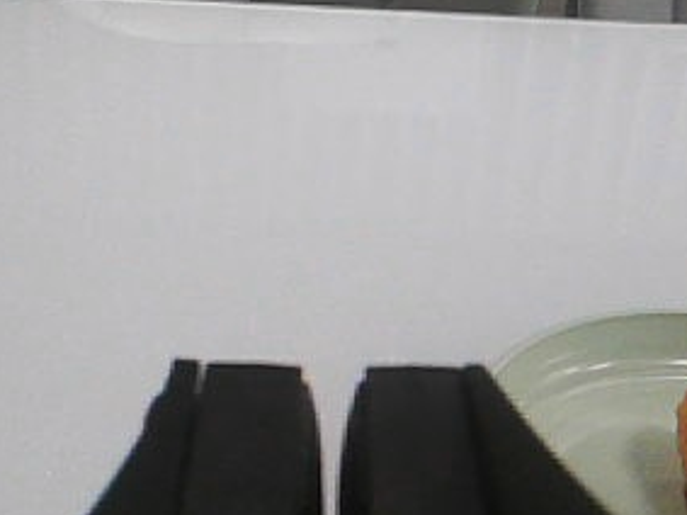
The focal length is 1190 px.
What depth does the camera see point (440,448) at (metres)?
0.102 metres
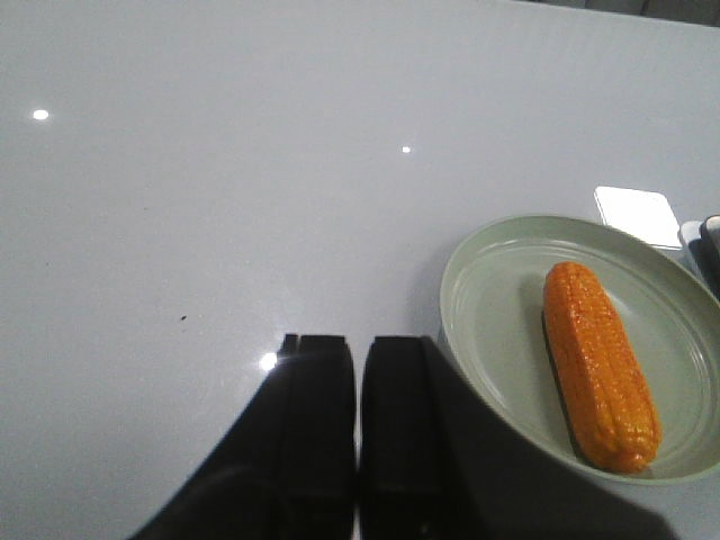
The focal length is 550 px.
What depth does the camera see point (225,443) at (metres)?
0.078 metres
